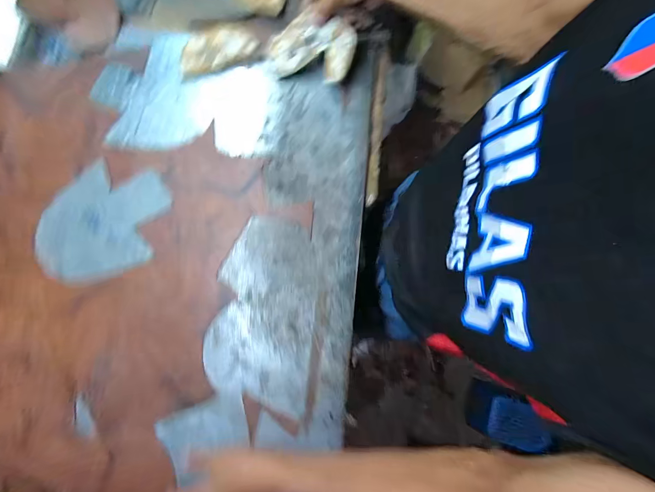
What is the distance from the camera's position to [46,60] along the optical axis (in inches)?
23.22

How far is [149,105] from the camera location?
1.864ft

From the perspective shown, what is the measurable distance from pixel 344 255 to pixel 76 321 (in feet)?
1.42

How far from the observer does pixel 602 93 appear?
7.68 inches

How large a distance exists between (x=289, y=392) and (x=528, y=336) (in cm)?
35.1

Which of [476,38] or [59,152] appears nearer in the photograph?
[476,38]

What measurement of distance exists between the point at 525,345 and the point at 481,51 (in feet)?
1.28

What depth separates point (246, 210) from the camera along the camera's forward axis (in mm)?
532

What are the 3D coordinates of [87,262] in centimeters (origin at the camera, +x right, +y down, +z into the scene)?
(-37.9, 2.6, 49.5)

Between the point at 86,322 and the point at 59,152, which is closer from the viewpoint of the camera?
the point at 86,322

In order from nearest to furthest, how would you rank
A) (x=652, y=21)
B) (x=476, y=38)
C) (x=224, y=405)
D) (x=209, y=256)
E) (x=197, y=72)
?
(x=652, y=21), (x=476, y=38), (x=224, y=405), (x=209, y=256), (x=197, y=72)

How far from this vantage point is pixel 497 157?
28.4cm

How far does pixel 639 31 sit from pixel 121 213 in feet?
2.02

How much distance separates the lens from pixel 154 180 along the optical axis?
1.705 feet

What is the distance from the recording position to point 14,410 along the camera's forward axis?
18.46 inches

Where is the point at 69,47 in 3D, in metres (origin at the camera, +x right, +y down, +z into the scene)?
(-0.491, -0.377, 0.596)

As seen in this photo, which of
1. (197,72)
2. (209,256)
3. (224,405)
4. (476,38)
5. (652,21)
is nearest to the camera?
(652,21)

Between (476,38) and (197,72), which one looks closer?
(476,38)

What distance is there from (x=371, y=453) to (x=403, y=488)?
0.05 meters

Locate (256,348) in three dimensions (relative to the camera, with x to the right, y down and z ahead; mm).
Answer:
(-111, 161, 493)

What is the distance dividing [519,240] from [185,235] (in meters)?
0.48

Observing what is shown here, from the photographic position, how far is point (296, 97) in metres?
0.56

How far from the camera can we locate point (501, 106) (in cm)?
29.9
